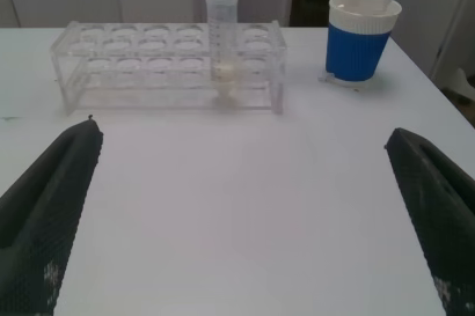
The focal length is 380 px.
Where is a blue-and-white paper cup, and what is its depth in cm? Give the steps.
Position in the image: (363, 14)
Edges: (329, 25), (382, 48)
Size in pixels = √((382 − 329)² + (48 − 25)²) = 58 px
Physical size ≈ 6.5 cm
Depth = focal length × physical size ÷ size in pixels = 380 × 6.5 ÷ 58 = 42.6 cm
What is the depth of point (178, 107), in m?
0.418
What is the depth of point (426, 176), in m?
0.101
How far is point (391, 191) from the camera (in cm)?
31.8
